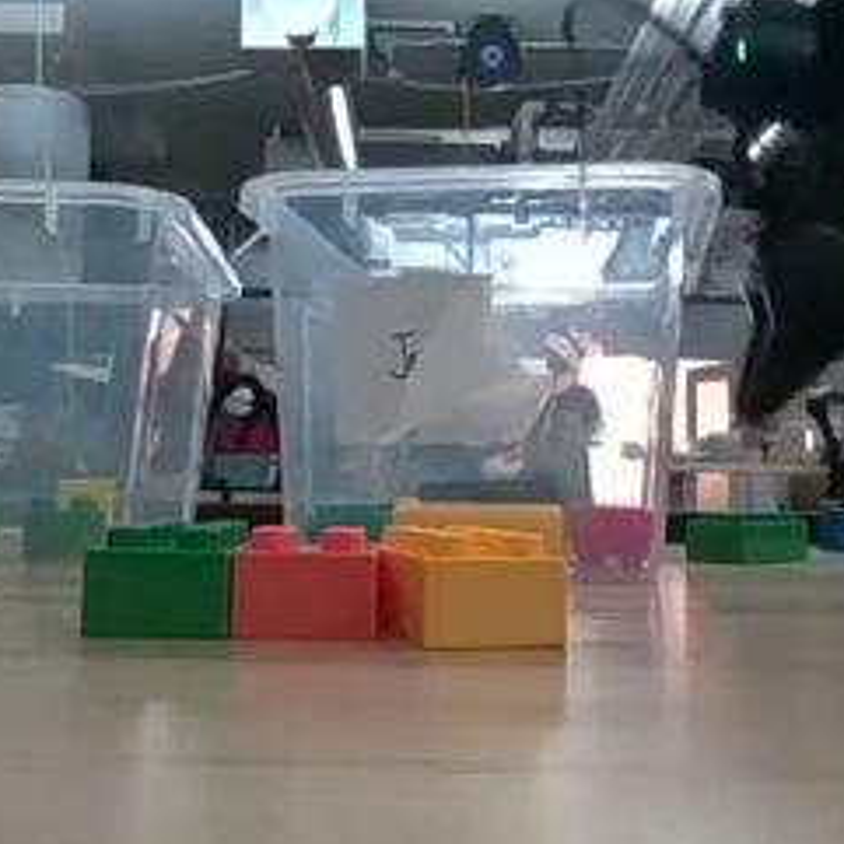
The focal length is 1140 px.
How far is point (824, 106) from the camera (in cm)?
61.4
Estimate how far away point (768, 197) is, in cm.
57.7
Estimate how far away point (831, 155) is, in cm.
57.4
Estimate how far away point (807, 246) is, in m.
0.51
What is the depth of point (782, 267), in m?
0.52
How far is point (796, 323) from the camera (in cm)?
56.5
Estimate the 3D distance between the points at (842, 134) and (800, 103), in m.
0.04
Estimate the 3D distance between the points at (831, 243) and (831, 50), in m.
0.15
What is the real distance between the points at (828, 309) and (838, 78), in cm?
15.0
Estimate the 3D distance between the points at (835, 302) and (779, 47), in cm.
15.6
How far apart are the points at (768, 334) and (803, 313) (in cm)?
2.0
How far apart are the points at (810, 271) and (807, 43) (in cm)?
15.6
